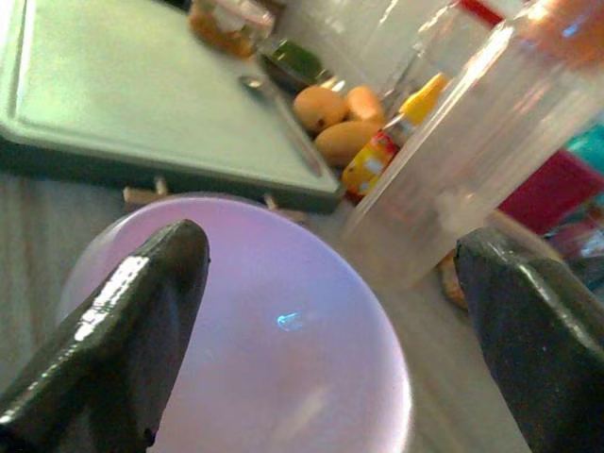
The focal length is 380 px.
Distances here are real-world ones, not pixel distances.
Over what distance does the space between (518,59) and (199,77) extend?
0.952 ft

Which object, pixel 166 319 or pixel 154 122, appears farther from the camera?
pixel 154 122

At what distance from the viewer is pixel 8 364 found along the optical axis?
0.144 metres

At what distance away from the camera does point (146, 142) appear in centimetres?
25.8

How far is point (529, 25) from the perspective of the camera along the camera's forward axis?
0.222 metres

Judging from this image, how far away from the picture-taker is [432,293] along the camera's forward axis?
13.77 inches

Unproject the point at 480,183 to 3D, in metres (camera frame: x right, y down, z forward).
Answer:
(0.127, -0.026, 0.270)

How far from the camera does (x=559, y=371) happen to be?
63 millimetres

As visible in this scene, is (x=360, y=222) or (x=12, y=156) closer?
(x=12, y=156)

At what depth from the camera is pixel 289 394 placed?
0.193 meters

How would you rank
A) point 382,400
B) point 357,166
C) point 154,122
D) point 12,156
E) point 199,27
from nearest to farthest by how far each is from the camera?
point 382,400
point 12,156
point 154,122
point 357,166
point 199,27

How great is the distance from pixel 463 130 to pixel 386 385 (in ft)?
0.601

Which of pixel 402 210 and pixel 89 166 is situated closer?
pixel 89 166

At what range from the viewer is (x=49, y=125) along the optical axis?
0.728 ft

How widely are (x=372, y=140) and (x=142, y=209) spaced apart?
0.278m

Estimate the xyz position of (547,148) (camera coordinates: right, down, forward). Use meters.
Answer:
(0.159, -0.046, 0.245)

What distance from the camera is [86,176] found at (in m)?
0.229

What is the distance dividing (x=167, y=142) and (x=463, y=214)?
222 millimetres

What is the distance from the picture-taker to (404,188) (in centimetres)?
29.5

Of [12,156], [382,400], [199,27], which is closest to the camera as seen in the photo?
[382,400]

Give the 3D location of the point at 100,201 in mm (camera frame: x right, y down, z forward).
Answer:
(-119, -11, 225)

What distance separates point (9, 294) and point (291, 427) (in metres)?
0.139

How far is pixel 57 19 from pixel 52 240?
0.237 meters
